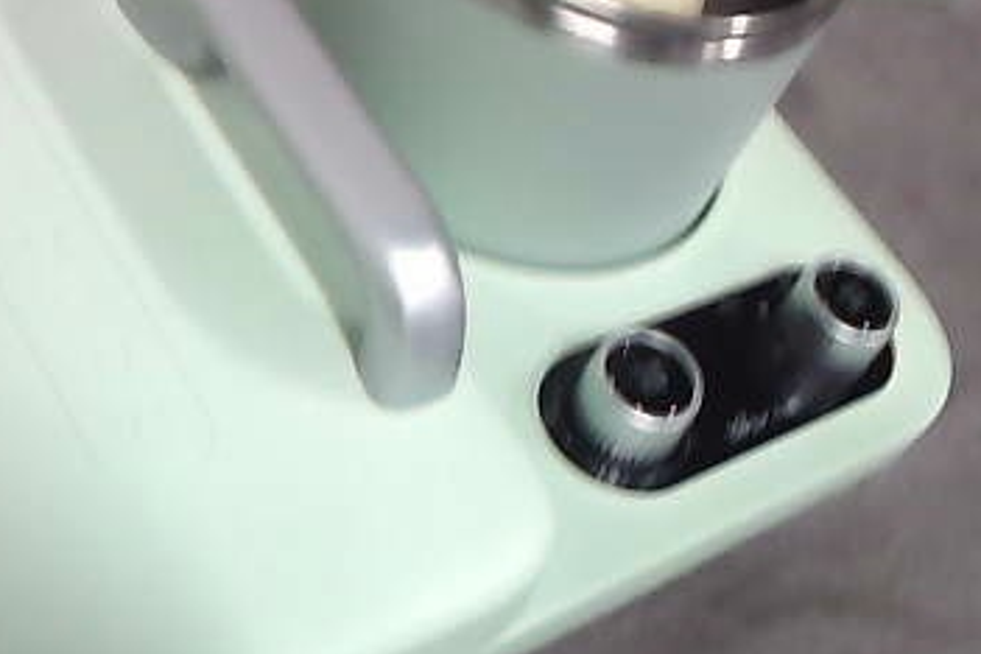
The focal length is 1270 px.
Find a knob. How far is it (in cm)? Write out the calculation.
Location: (641, 392)
Endpoints: (603, 450), (672, 339)
Span in pixels = √((672 − 603)² + (450 − 339)²) = 131 px
True span ≈ 3.8 cm
Distance from the camera = focal length × true span ÷ span in pixels = 1270 × 3.8 ÷ 131 = 36.8 cm
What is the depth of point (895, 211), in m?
0.541
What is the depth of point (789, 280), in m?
0.409
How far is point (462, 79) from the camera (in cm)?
32.8
